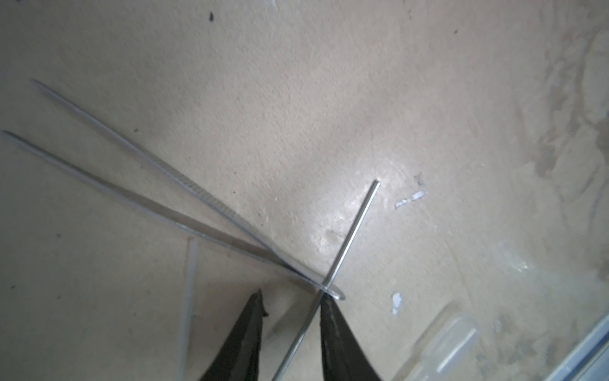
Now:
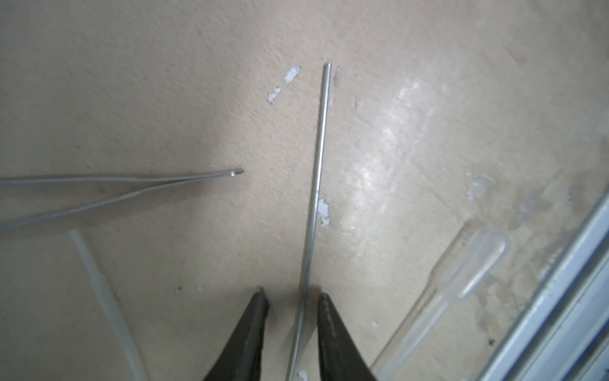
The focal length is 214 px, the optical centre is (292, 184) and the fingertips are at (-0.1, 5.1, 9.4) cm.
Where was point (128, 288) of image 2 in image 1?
[209, 309]
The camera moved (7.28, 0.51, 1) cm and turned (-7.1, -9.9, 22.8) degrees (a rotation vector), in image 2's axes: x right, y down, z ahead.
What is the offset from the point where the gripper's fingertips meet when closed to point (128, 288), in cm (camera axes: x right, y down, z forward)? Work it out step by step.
Match in image 1: (209, 309)
Lens distortion: small
Corrected for the turn = (209, 309) rotated by (7.1, 9.9, -22.8) degrees = (296, 286)
Shift in x = 296 - 128 = 168 px
Pixels from centre = 296 - 292 = 4 px
Depth = (focal length * move right - pixels from centre * move ahead) / shift = (214 * 7.28 - 4 * 1) / 168 = (1557.92 - 4) / 168 = 1553.92 / 168 = 9.2 cm
Right of the camera ≈ -7.0 cm
Down from the camera ≈ 4.3 cm
Offset = (right, down, depth) - fingertips = (-7.0, 4.3, 9.2) - (-0.1, 5.1, 9.4) = (-6.9, -0.8, -0.2) cm
Between the fingers? no
